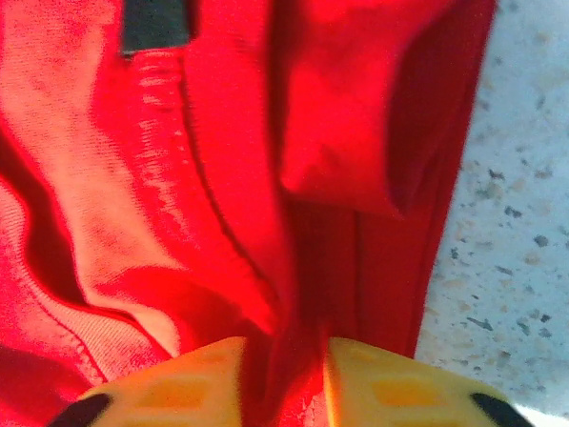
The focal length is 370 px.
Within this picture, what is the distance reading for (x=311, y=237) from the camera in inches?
3.30

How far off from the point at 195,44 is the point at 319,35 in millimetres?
25

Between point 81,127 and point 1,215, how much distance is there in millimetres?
44

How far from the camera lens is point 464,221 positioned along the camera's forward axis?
0.077 metres

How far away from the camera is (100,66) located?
8.2 cm

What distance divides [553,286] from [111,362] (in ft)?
0.383

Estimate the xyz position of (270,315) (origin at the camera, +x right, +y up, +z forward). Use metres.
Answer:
(-0.004, -0.025, 0.092)

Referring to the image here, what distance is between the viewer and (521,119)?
0.221 ft

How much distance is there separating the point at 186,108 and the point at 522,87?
0.064 meters

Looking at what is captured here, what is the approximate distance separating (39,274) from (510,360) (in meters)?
0.129

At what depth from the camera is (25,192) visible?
0.339 feet

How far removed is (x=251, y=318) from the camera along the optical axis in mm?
95

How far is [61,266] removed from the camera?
11.3 cm

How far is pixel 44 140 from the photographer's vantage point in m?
0.093

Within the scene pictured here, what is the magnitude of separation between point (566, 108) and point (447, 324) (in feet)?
0.165

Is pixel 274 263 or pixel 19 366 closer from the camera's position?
pixel 274 263

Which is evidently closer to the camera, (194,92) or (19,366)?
(194,92)

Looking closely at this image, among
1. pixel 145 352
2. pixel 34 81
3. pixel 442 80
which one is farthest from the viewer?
pixel 145 352

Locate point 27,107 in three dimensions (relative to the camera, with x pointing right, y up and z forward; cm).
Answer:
(-6.4, 2.6, 9.1)

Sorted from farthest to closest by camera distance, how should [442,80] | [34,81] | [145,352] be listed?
[145,352], [34,81], [442,80]

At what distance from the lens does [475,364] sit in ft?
0.284

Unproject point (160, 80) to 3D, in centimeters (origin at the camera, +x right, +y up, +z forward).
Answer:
(-2.6, 2.8, 7.8)
